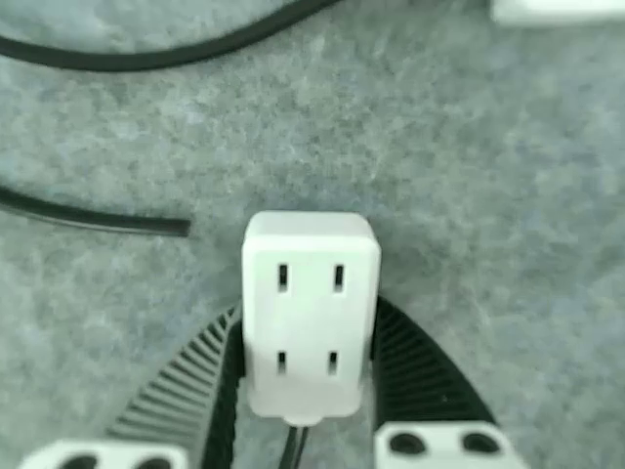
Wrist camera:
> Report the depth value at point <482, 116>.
Approximately 11.6 centimeters.
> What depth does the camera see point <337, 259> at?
Looks like 9.3 centimeters.
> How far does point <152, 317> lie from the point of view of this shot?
11.6 centimeters.
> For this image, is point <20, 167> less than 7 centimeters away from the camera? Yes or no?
No
